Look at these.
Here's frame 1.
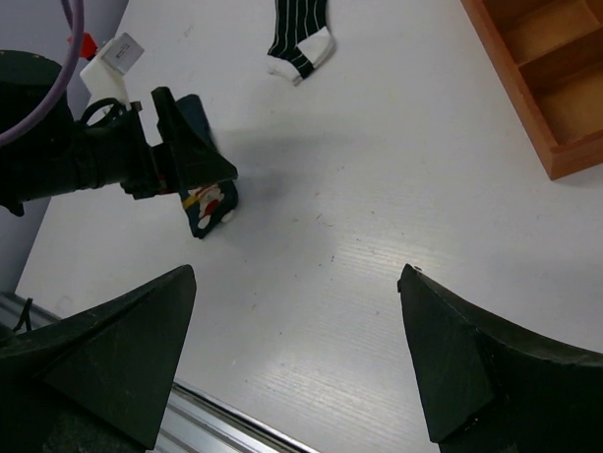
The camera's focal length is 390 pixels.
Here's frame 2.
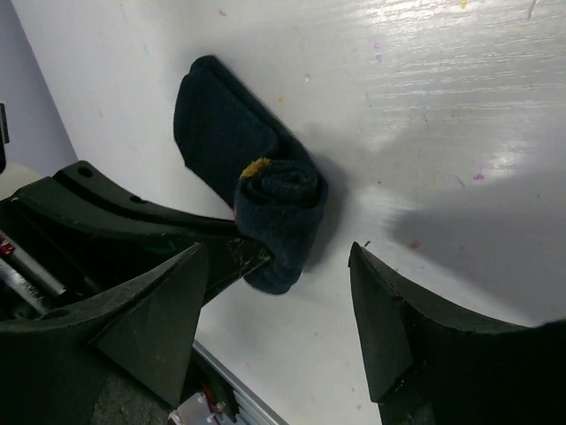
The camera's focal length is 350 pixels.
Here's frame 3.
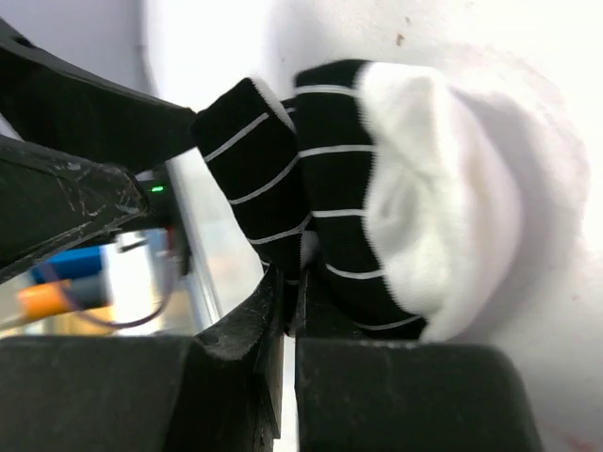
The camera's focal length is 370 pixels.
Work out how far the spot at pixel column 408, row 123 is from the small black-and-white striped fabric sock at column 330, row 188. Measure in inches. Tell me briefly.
Approximately 1.1 inches.
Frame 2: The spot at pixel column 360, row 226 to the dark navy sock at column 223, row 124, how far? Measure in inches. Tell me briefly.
I'd say 3.9 inches.
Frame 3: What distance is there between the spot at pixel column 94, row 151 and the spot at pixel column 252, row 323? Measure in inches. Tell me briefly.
Roughly 4.6 inches.
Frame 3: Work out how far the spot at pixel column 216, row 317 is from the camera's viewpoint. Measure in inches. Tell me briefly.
13.5 inches, roughly.
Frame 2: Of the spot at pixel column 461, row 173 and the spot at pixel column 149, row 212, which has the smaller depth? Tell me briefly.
The spot at pixel column 461, row 173 is closer.
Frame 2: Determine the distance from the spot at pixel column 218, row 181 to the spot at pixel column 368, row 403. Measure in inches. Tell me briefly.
Roughly 6.9 inches.
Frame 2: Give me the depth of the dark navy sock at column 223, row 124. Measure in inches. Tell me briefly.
Roughly 8.0 inches.
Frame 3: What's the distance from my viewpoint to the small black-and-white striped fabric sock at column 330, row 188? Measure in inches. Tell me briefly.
Its depth is about 4.0 inches.
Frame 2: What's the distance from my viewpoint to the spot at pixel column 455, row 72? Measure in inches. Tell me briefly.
The depth is 4.3 inches.
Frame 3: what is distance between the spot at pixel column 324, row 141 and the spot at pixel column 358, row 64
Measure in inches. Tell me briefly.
0.8 inches
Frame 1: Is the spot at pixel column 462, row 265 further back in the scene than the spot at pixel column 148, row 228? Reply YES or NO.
NO
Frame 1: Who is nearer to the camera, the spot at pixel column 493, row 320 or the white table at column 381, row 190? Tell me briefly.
I'd say the spot at pixel column 493, row 320.
